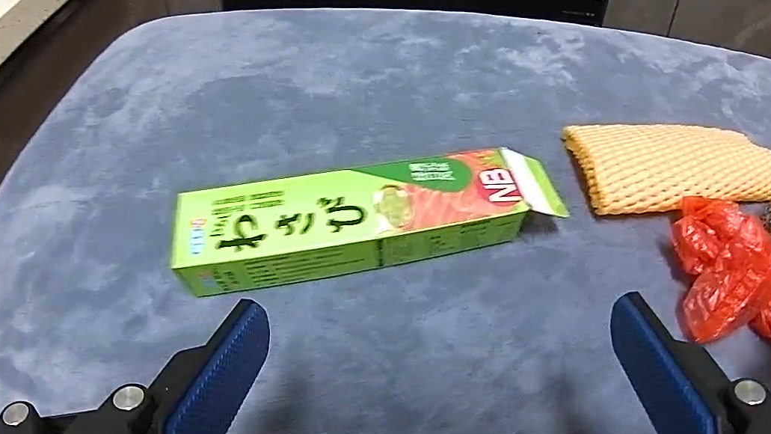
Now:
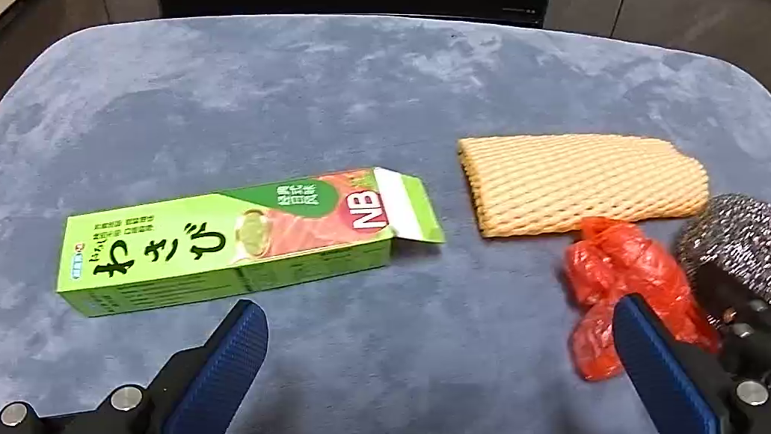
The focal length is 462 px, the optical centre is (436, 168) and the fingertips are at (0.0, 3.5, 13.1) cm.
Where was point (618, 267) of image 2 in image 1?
[722, 238]
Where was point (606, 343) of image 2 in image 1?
[714, 306]
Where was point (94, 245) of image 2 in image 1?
[215, 220]
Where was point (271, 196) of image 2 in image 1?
[404, 173]
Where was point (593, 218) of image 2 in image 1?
[692, 197]
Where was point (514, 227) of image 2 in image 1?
[624, 205]
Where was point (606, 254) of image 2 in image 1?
[711, 227]
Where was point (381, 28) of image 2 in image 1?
[470, 23]
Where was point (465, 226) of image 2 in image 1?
[577, 205]
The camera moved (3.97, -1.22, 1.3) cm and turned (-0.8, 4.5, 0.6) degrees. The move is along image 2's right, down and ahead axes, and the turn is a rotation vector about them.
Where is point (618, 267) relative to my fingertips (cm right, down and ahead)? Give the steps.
Match in image 1: (722, 238)
Lens distortion: too large to triangulate
Estimated depth ≈ 16.8 cm
Right of the camera ≈ 7.1 cm
Down from the camera ≈ 3.9 cm
Offset = (right, down, depth) - fingertips = (7.1, 3.9, 16.8) - (0.0, 3.5, 13.1) = (7.1, 0.4, 3.7) cm
Is that point where the fingertips would close? no
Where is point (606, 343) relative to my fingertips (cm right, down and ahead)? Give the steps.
Match in image 1: (714, 306)
Lens distortion: too large to triangulate
Estimated depth ≈ 16.0 cm
Right of the camera ≈ 6.6 cm
Down from the camera ≈ 6.7 cm
Offset = (right, down, depth) - fingertips = (6.6, 6.7, 16.0) - (0.0, 3.5, 13.1) = (6.6, 3.2, 2.9) cm
Is that point where the fingertips would close? no
